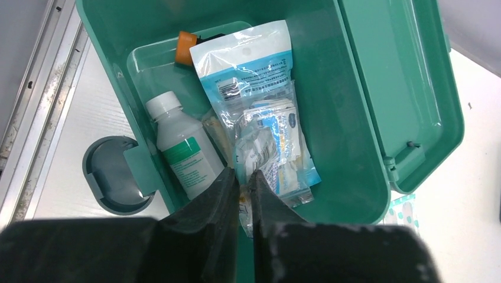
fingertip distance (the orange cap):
14.5 centimeters.
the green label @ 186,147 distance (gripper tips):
9.0 centimeters.
